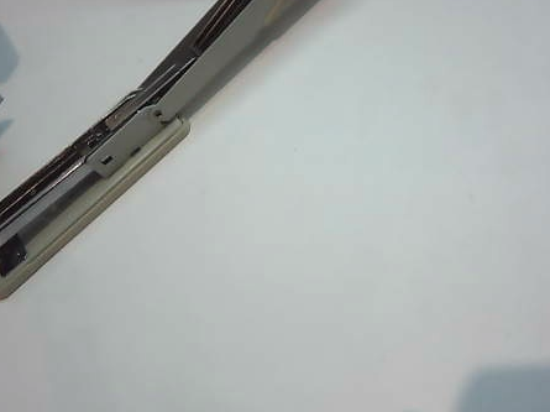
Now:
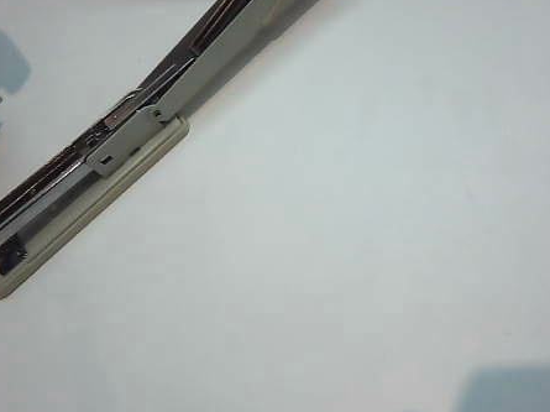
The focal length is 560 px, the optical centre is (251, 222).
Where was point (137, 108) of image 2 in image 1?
[138, 108]
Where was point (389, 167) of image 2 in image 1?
[390, 168]
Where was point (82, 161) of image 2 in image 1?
[82, 161]
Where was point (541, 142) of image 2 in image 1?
[542, 144]
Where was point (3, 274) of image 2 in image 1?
[3, 274]
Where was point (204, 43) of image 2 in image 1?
[205, 43]
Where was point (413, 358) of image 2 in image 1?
[413, 358]
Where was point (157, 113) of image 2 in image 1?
[158, 113]
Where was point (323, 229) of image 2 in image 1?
[323, 230]
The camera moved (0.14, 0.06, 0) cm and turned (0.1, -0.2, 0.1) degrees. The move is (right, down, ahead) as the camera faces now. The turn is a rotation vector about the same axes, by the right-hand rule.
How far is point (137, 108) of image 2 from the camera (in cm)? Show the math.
Same point in image 1: (138, 108)
Lens distortion: small
Without the rotation = (138, 108) rotated by (-0.1, 0.2, -0.1) degrees = (140, 109)
Disparity in x = 140 - 137 = 3 px, too small to triangulate
Depth ≈ 32.6 cm
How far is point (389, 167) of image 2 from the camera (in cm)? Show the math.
Same point in image 1: (390, 168)
Lens distortion: small
Without the rotation = (390, 168) rotated by (-0.1, 0.2, -0.1) degrees = (392, 169)
Disparity in x = 392 - 389 = 3 px, too small to triangulate
Depth ≈ 28.1 cm
